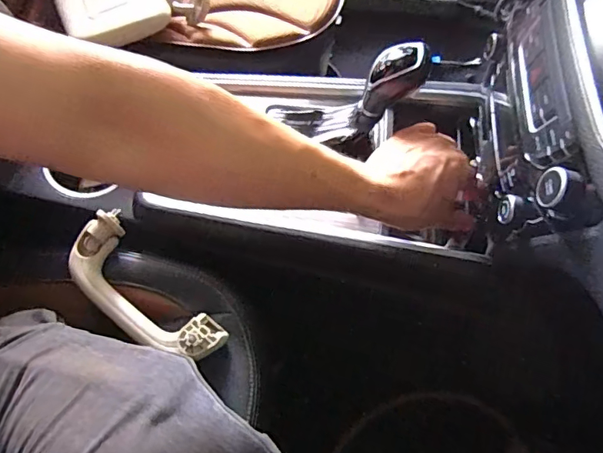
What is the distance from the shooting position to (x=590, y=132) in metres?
0.338

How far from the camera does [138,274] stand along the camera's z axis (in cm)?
52.8

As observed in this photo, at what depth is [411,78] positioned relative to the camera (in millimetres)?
490

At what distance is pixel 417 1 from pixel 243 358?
38.33 inches

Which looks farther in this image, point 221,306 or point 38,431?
point 221,306

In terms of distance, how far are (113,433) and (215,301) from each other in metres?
0.184

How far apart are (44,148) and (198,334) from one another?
0.242 meters

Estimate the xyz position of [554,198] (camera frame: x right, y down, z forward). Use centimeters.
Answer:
(18.8, -2.1, 36.9)

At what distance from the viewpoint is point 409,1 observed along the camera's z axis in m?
1.151

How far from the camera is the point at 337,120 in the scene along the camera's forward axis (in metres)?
0.589

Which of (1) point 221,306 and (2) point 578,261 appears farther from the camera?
(1) point 221,306

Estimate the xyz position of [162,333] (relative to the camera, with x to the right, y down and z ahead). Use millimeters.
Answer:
(-139, 107, 493)

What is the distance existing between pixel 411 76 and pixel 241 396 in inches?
13.98

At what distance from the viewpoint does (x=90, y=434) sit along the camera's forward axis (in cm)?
37.0

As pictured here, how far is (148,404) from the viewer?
383mm

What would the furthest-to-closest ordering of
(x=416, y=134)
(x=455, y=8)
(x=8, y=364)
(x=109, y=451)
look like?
(x=455, y=8), (x=416, y=134), (x=8, y=364), (x=109, y=451)

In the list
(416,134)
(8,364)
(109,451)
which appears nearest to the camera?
(109,451)

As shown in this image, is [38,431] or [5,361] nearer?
[38,431]

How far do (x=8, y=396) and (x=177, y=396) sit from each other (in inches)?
5.28

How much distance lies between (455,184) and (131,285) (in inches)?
13.63

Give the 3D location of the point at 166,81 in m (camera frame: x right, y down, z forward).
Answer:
(-0.092, -0.099, 0.334)

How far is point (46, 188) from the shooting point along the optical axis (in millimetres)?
529

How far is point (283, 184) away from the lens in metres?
0.411
